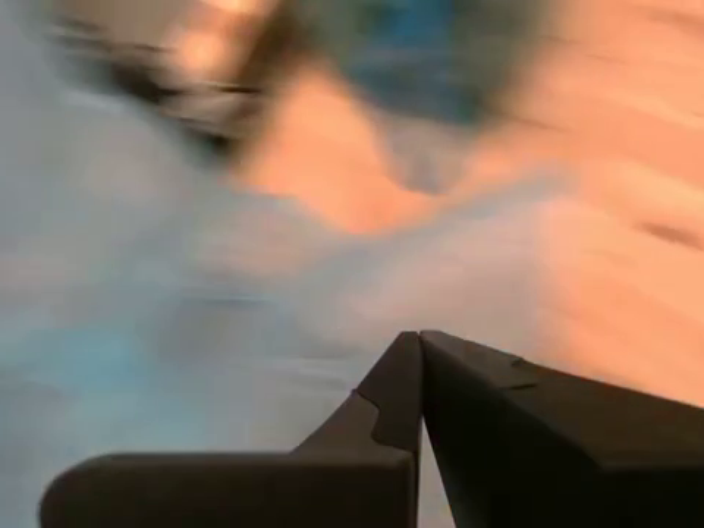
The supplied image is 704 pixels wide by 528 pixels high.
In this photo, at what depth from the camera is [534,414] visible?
0.188 feet

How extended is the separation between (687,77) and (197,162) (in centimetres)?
45.1

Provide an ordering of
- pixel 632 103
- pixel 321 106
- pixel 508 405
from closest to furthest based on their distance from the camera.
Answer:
1. pixel 508 405
2. pixel 632 103
3. pixel 321 106

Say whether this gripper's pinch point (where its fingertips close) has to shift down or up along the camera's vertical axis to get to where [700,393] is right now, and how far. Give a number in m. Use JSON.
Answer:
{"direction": "down", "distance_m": 0.070}

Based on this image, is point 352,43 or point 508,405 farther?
point 352,43

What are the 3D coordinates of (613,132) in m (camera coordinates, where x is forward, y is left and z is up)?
(0.376, -0.214, 0.107)

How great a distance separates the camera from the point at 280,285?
466 mm

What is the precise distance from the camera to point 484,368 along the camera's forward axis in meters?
0.081

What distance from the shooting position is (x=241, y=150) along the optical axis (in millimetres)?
544

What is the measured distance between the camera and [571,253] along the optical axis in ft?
1.216

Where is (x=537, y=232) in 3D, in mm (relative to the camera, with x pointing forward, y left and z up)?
(386, -154, 26)

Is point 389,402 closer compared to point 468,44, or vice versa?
point 389,402

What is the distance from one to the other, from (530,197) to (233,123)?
1.112 feet

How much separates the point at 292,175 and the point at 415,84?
0.158m

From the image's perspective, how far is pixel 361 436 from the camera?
0.063 metres

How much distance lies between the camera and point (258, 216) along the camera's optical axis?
19.70 inches

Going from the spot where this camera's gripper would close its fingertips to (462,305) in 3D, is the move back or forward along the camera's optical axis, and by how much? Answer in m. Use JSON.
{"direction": "forward", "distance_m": 0.291}

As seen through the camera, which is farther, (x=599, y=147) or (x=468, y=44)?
(x=468, y=44)

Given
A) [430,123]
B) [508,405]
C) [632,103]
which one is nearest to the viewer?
[508,405]

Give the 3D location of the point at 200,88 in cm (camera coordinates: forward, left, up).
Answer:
(58.6, 18.5, 21.4)

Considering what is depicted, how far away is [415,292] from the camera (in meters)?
0.420

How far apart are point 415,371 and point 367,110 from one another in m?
0.443

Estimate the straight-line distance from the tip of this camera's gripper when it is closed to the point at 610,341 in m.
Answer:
0.298

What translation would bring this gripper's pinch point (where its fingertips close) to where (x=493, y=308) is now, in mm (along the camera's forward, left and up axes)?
(280, -102, -18)

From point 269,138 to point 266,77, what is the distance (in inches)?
3.10

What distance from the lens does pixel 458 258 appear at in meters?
0.411
